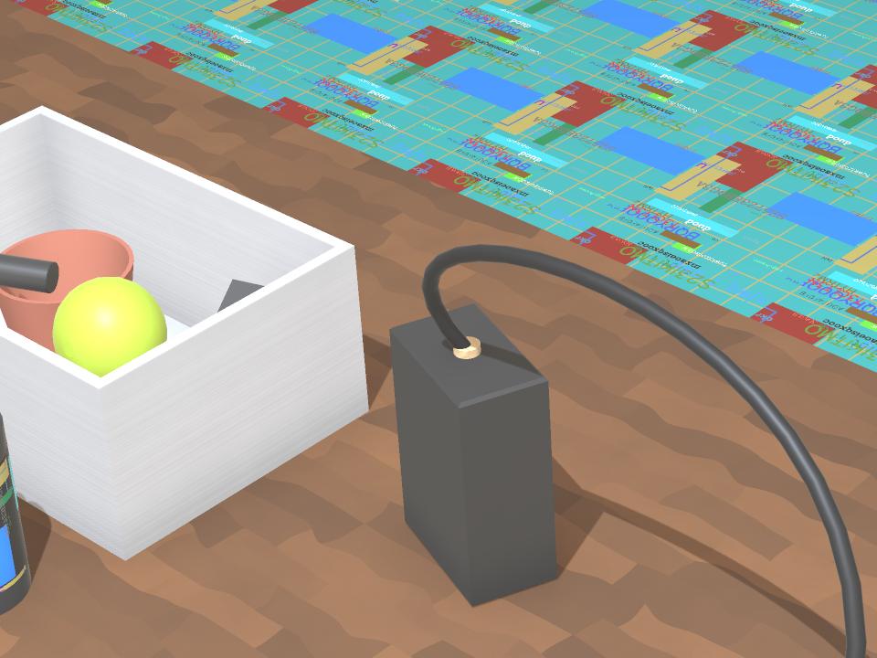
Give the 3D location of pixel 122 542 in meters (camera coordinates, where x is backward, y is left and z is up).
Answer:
(-1.521, 0.183, -0.123)

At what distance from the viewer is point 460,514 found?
1444 millimetres

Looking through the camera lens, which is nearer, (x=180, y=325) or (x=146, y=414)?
(x=146, y=414)

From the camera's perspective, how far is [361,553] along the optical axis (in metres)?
1.52

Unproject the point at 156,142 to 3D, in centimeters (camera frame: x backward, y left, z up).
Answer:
(-196.9, 21.1, 14.0)

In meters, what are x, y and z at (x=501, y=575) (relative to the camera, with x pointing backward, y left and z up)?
(-1.469, -0.035, -0.138)

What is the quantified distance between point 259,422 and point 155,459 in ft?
0.27

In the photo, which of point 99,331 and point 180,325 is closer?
point 99,331

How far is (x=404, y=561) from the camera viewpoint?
1.51m

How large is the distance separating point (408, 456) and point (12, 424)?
9.52 inches

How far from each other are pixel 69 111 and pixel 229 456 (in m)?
0.54

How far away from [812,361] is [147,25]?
6.877 feet

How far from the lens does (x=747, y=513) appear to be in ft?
5.03

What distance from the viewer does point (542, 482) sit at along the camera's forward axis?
1449 millimetres

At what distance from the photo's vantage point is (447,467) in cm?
144.4

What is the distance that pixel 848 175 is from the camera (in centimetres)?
314.1

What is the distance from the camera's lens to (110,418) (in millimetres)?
1480

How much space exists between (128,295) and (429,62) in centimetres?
193.1

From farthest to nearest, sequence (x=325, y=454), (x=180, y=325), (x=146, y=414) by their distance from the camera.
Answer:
1. (x=180, y=325)
2. (x=325, y=454)
3. (x=146, y=414)

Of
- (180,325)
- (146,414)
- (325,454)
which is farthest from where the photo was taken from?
(180,325)

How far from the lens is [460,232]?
182.8 centimetres

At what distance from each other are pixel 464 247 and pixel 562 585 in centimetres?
23.9
